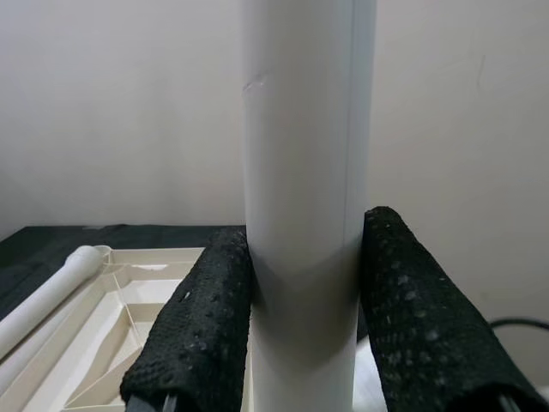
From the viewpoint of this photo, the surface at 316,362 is 91 mm away.
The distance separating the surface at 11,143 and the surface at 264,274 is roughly 918 mm.
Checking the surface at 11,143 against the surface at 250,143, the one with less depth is the surface at 250,143.
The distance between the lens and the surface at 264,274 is 83 mm.
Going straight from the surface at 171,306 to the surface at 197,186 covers 729 mm.
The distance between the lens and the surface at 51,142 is 766 mm.
